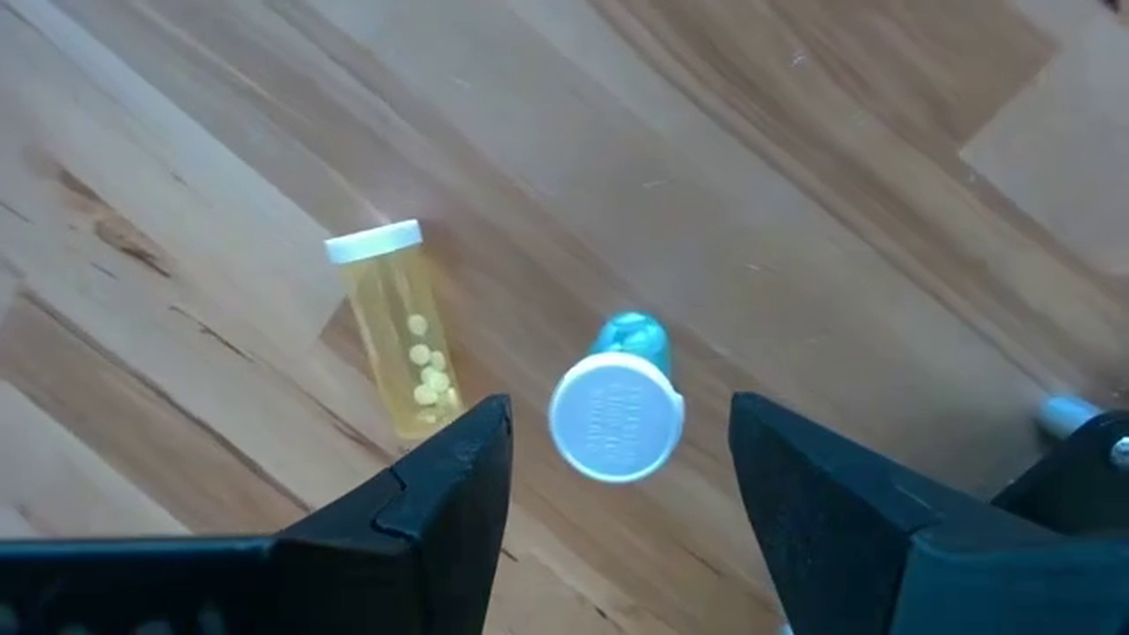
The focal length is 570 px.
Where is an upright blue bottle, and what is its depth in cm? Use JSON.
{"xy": [616, 410], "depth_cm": 10.9}
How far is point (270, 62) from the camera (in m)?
0.177
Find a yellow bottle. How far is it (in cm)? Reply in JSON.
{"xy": [397, 336], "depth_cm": 18.4}
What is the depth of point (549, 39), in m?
0.166
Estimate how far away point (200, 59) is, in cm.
18.0
